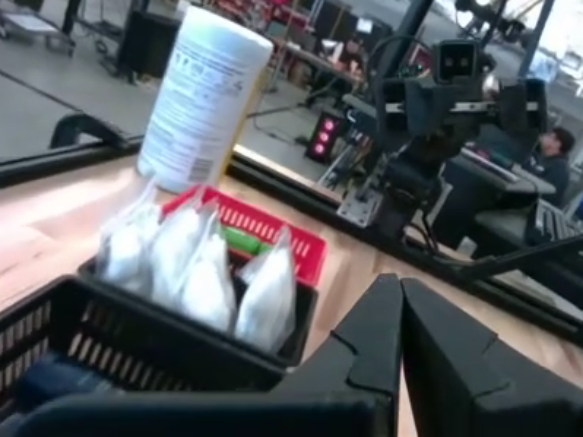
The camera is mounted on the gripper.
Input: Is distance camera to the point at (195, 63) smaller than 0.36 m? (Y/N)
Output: N
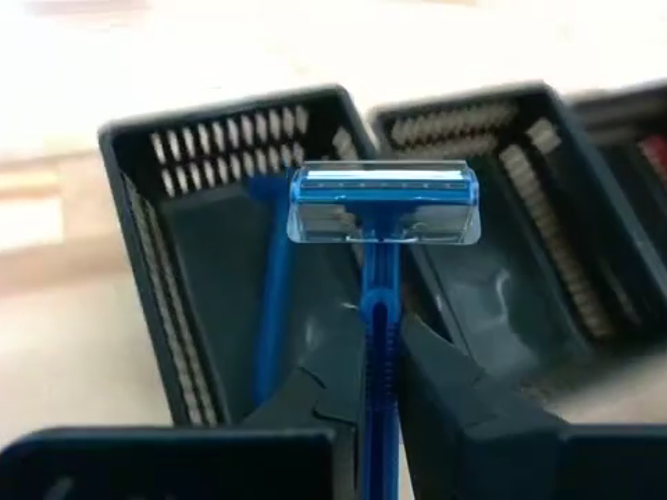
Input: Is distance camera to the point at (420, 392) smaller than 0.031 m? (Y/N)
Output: N
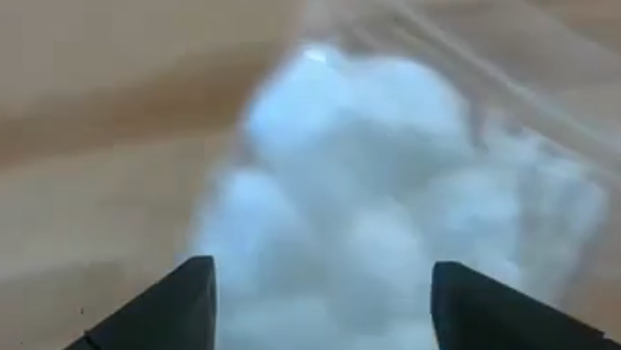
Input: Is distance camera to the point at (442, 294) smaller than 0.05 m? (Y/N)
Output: N
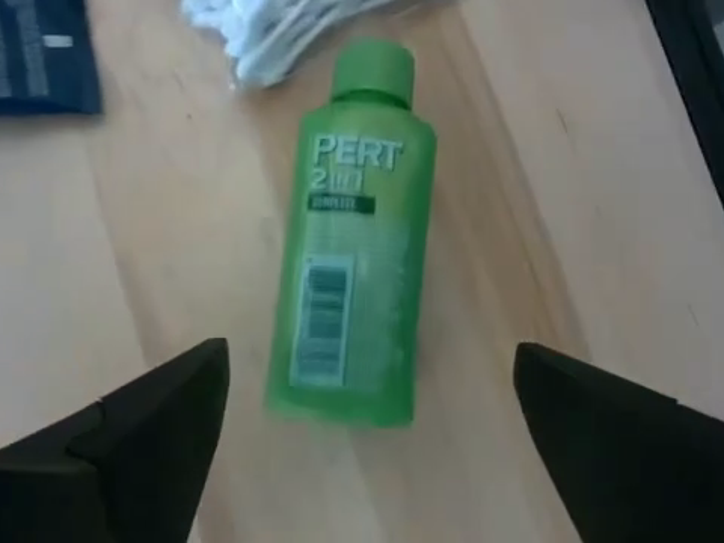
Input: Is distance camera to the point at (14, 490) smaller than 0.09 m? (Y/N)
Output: Y
